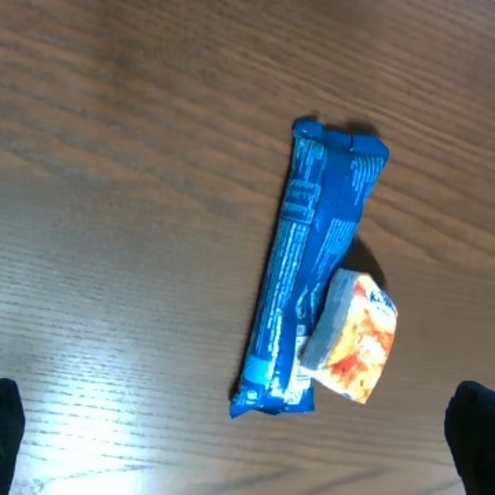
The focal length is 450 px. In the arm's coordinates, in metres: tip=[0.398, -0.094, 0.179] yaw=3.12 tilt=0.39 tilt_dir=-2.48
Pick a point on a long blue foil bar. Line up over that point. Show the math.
Long blue foil bar: at (340, 158)
Going straight down, the gripper lands at: (134, 241)
Error right in the picture ≈ 0.122 m
Error up in the picture ≈ 0.050 m
Picture right, in the arm's axes = (cos(yaw), sin(yaw)) = (cos(3.12), sin(3.12)) = (-1.000, 0.022)
Picture up, in the arm's axes = (-sin(yaw), cos(yaw)) = (-0.022, -1.000)
Move = error right × picture right + error up × picture up = 0.122 × (-1.000, 0.022) + 0.050 × (-0.022, -1.000) = (-0.123, -0.047) m
Target = tip + move = (0.398, -0.094) + (-0.123, -0.047) = (0.275, -0.141) m
Distance to move = √((-0.123)² + (-0.047)²) = 0.132 m
Lined up already (within 0.02 m)? 0.132 ≥ 0.02, so no
